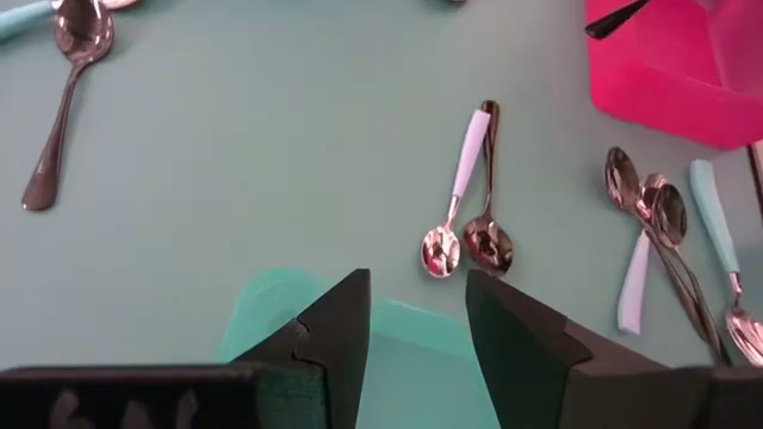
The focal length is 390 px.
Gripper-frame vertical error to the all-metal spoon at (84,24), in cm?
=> up by 9.4 centimetres
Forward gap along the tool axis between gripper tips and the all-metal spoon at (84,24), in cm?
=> about 21.6 centimetres
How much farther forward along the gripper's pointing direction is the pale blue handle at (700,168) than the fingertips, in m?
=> about 0.260 metres
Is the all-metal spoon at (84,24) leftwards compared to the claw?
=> yes
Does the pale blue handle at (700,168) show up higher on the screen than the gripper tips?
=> yes
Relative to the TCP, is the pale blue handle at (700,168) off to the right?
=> yes
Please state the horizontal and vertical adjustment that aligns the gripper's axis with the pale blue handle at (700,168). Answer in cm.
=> right by 28.7 centimetres / down by 2.3 centimetres
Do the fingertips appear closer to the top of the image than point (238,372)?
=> yes
